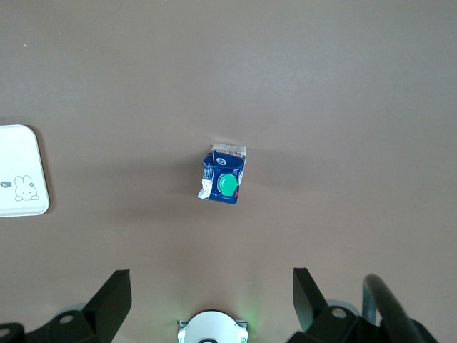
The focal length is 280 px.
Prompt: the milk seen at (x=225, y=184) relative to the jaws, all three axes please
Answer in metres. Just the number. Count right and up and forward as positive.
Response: +0.006, +0.008, +0.283

